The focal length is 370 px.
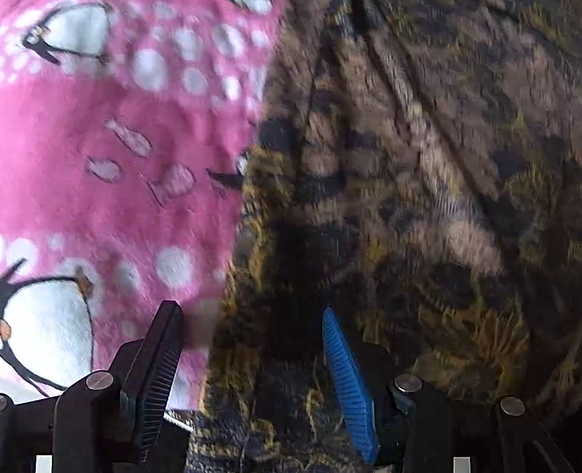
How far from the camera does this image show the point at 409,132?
18.1 cm

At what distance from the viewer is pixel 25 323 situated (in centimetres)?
10.0

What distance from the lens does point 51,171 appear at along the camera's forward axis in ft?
0.379

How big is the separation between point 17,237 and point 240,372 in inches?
3.72

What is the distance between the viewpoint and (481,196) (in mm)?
187

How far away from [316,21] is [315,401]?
0.197 meters

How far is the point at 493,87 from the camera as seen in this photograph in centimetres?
22.6

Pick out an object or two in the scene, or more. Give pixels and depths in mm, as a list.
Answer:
- pink penguin blanket [65, 122]: 123 mm

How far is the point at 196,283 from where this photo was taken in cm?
12.8

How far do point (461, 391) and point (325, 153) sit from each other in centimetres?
12.9

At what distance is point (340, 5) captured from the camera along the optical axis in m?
0.197

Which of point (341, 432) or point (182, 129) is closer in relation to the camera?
point (341, 432)

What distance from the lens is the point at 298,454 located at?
120 millimetres

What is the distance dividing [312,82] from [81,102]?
4.34 inches

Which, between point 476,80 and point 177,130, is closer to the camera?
point 177,130

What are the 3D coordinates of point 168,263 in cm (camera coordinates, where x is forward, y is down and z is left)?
(12.5, 1.0, 4.3)

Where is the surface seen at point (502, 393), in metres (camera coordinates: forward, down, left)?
(0.156, 0.081, -0.112)

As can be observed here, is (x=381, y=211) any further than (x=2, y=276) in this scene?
Yes
